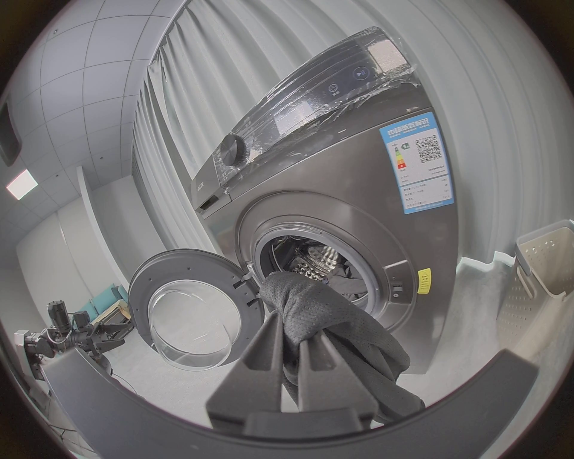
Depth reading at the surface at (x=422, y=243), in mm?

170 mm

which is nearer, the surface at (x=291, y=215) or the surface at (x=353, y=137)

The surface at (x=353, y=137)

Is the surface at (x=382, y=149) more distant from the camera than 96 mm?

Yes

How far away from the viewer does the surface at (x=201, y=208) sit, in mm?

430 mm

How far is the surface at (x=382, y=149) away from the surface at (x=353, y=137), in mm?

37 mm

